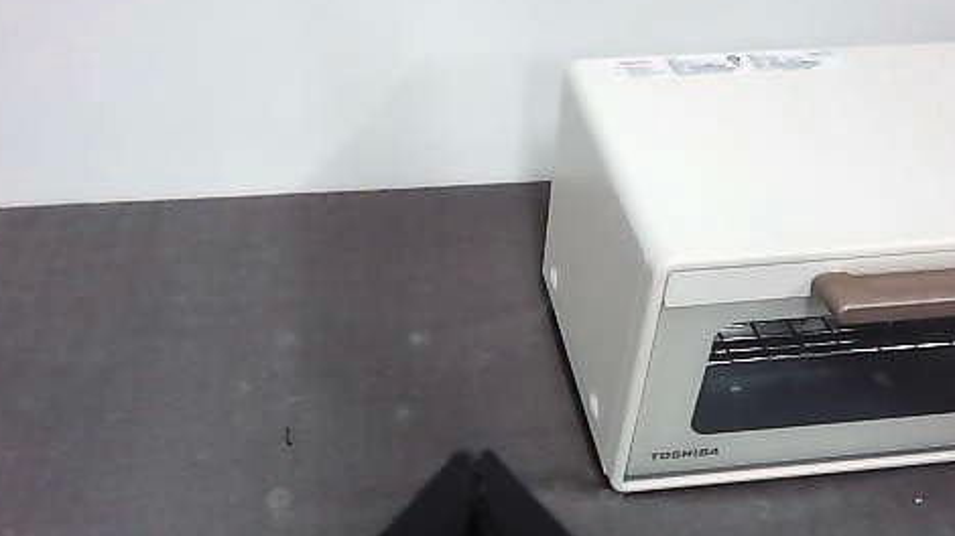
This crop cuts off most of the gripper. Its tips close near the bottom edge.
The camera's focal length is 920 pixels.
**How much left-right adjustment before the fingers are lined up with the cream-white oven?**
Right by 6.7 inches

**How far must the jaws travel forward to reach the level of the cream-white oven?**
About 12.7 inches

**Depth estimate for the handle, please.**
About 17.5 inches

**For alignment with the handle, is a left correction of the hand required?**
No

